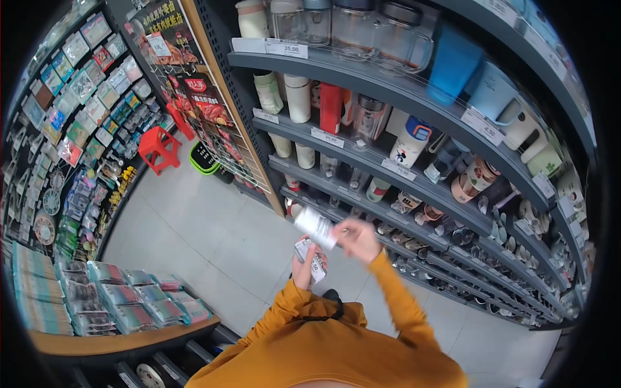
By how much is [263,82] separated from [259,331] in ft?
2.127

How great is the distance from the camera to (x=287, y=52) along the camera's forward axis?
0.322 metres

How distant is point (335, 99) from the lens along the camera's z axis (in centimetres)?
42.8

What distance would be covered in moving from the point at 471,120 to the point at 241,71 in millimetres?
564

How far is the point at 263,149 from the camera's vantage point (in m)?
0.819

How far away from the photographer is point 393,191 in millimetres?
715

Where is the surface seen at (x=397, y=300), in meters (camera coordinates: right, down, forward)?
(0.211, 0.219, 0.348)

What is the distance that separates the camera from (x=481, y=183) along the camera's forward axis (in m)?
0.337

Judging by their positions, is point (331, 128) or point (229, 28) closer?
point (229, 28)

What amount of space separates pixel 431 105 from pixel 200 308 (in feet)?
5.348

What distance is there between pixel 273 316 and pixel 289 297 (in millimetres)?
63

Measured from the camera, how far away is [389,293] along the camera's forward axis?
0.362 meters

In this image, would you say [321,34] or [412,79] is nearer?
[412,79]

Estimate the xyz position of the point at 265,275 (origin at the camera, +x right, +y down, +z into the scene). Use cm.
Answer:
(-27.2, 62.6, 150.2)

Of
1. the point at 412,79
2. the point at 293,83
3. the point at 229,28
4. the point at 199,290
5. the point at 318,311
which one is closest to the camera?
the point at 412,79

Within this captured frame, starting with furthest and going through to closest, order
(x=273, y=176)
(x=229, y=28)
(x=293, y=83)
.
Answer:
(x=273, y=176) > (x=293, y=83) > (x=229, y=28)

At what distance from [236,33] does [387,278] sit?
654 mm

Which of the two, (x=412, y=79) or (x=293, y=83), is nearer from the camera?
(x=412, y=79)

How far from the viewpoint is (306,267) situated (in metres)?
0.410

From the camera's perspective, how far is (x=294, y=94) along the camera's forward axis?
0.501 metres

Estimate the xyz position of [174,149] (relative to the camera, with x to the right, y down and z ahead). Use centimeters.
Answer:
(-143.5, -55.5, 189.7)

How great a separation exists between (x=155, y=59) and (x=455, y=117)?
2.949 ft

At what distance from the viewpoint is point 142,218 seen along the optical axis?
1.781 m
